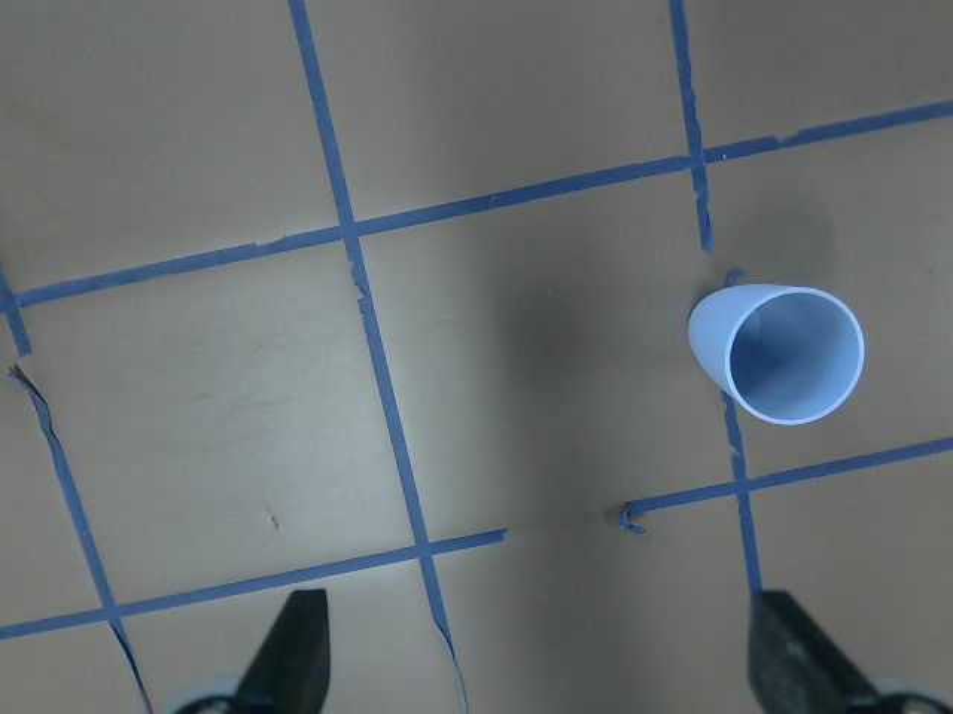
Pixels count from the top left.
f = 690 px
How far past the fingertips, in the pointing direction, is the cup near column 779, row 345 (inches)?
12.4 inches.

up or down in the picture so the gripper points at the cup near column 779, row 345
Up.

I need to center on the cup near column 779, row 345. Shift left or right?
Right.

